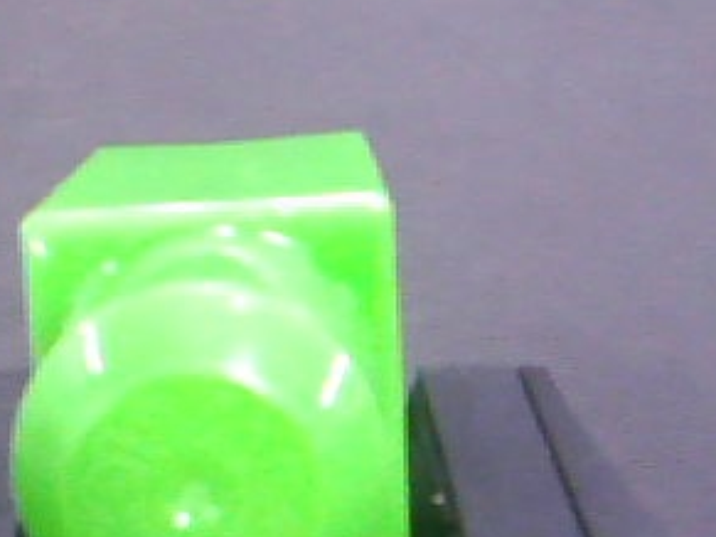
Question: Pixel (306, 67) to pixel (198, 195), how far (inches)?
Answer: 19.8 in.

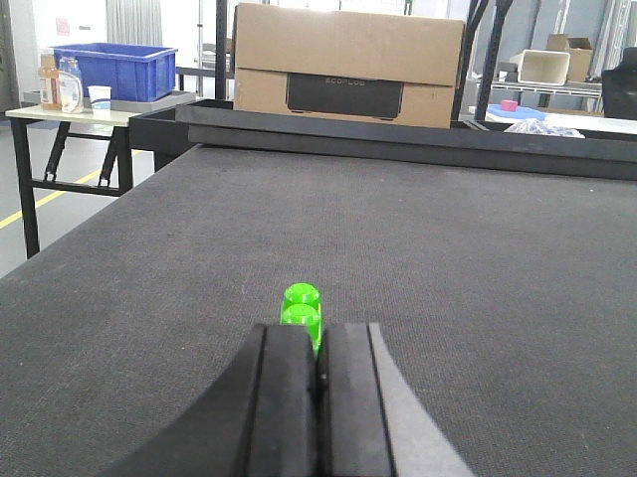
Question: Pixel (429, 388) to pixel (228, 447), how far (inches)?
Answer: 12.4 in.

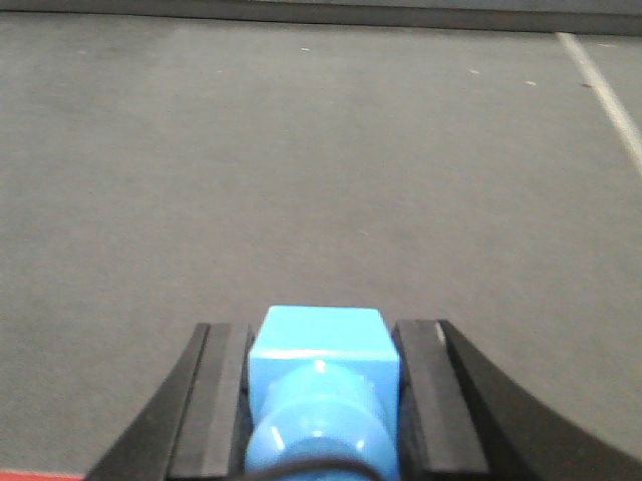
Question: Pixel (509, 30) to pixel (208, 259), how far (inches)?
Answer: 31.0 in.

